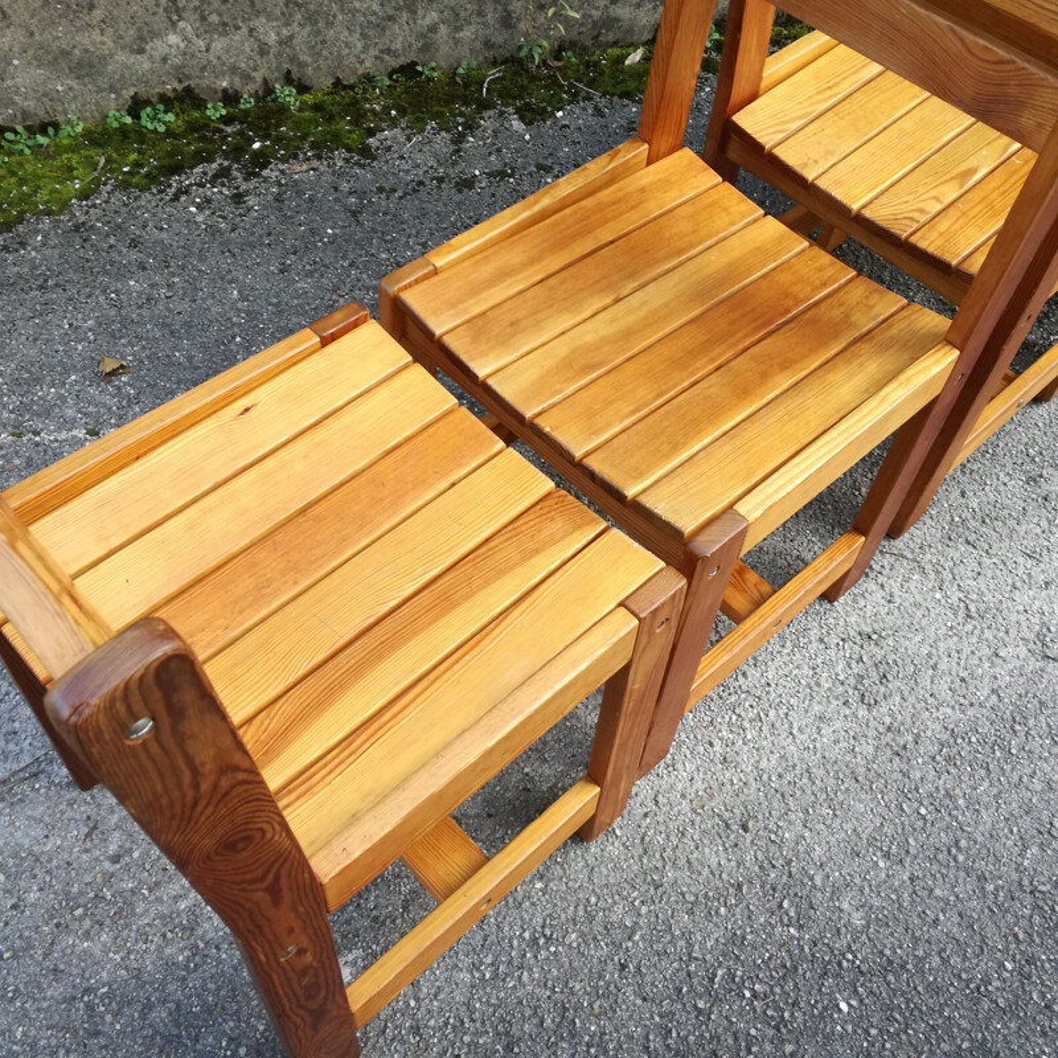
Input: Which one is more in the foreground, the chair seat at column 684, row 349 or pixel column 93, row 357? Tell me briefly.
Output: Pretty sure it's the chair seat at column 684, row 349.
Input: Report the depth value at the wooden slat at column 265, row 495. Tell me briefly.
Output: About 1.26 m.
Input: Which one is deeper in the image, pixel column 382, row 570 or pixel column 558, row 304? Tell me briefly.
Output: Looks like pixel column 558, row 304.
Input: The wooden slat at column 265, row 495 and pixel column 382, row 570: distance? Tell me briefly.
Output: Approximately 0.12 m.
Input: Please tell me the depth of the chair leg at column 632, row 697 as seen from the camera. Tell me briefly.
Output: Approximately 1.31 m.
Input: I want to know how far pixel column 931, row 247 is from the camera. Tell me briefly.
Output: 1.49 m from the camera.
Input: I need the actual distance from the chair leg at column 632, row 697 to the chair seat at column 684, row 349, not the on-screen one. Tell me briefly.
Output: Roughly 0.33 m.
